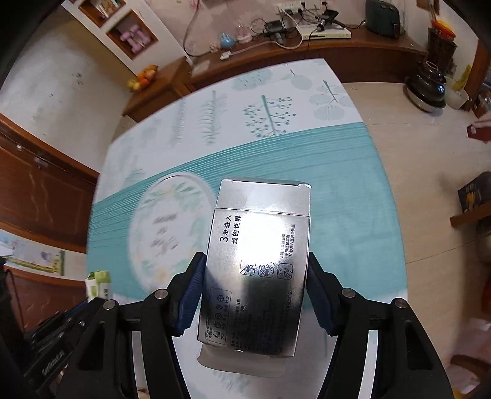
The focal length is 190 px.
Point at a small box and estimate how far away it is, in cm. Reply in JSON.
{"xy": [258, 247], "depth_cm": 11.2}
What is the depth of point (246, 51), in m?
0.89
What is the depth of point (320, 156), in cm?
23.5
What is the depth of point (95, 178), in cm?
160.2
